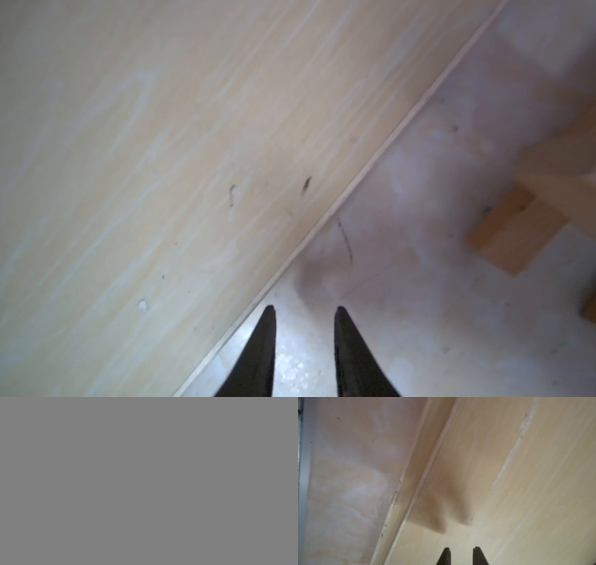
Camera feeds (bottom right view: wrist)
is the gripper right of the board located at <526, 503>
=> No
From the camera's perspective on the wrist, up or down to point at the board located at <526, 503>?
=> Up
